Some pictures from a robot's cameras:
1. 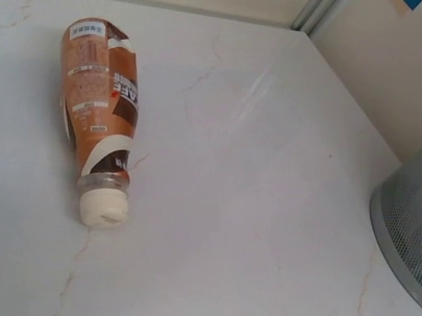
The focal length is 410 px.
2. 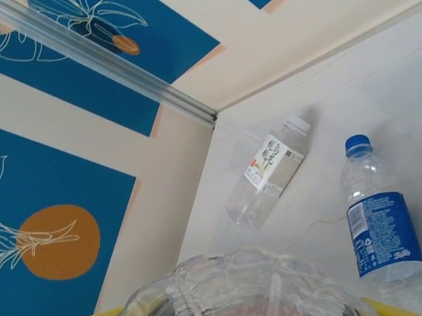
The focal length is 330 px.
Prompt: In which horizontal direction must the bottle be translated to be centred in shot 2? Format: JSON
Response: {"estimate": "left"}

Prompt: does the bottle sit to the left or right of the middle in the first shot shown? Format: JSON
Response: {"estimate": "left"}

